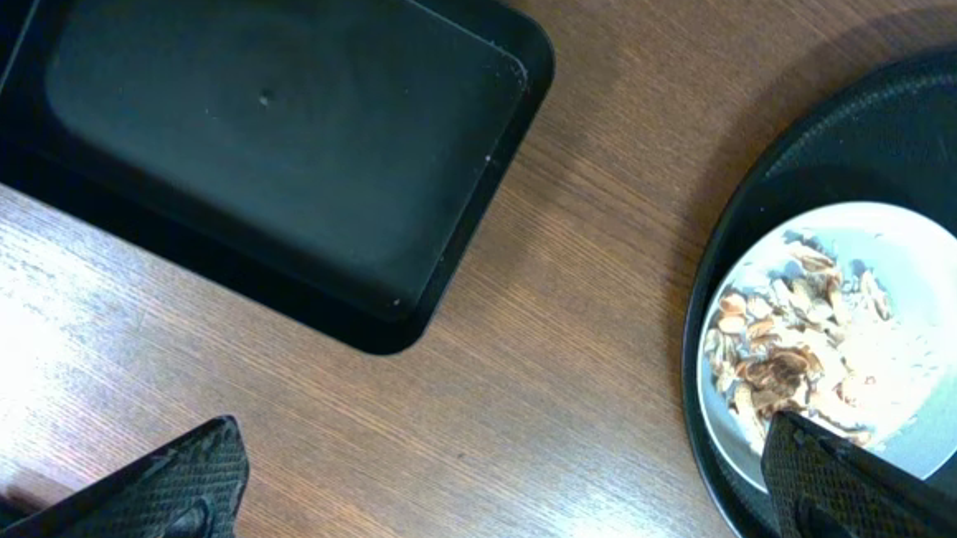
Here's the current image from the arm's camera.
If you faced the camera, which of your ears, left or right, would be nearer to the black tray at (x=286, y=98)? right
Would shoving the bowl at (x=876, y=236) rightward bring it closer to the middle of the picture? no
